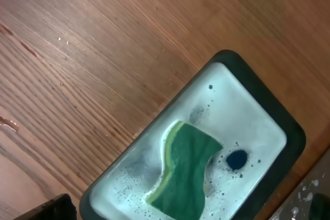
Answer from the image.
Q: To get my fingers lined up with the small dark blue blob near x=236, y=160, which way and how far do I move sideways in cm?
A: The lateral offset of the small dark blue blob near x=236, y=160 from the gripper fingertips is 6.3 centimetres right.
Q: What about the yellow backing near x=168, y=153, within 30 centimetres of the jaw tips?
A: Yes.
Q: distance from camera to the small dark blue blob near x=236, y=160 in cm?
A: The distance from the camera to the small dark blue blob near x=236, y=160 is 34.0 centimetres.
